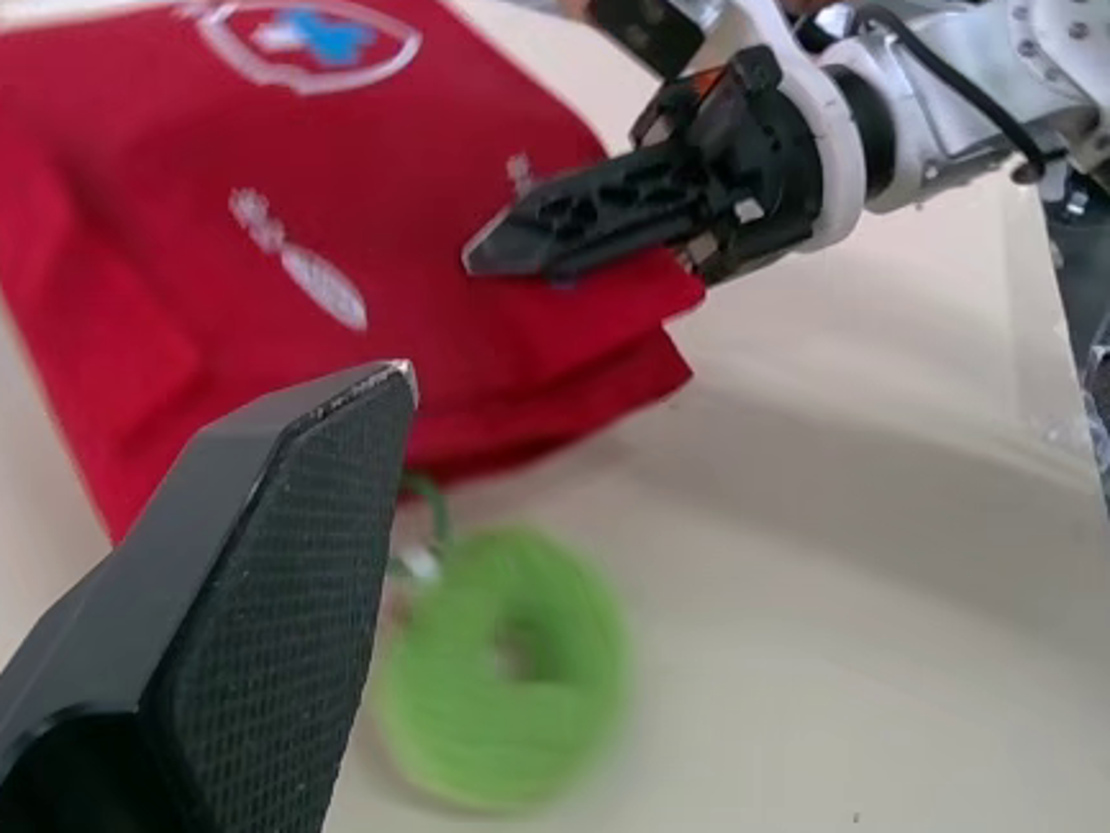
Does the roll measure less than 0.03 metres from side to side? Reply YES or NO.
NO
Depth check: which is nearer the camera, the pouch or the desk?
The pouch
